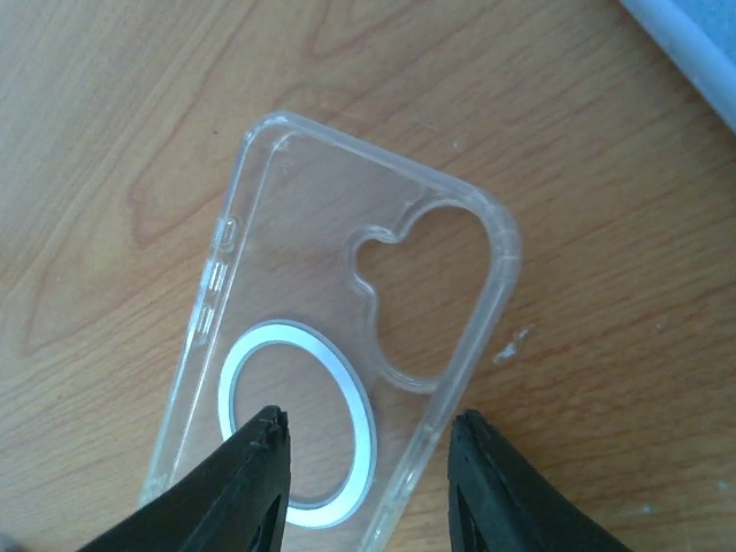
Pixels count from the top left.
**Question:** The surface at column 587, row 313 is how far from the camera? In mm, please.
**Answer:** 84 mm

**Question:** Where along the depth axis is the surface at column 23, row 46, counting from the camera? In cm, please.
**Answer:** 19.7 cm

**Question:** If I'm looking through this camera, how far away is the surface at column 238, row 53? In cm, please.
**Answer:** 12.8 cm

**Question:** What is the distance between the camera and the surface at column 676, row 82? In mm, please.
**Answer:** 75 mm

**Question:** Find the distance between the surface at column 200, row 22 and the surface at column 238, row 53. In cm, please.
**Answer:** 2.1 cm

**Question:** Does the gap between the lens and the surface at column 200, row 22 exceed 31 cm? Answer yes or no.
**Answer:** no

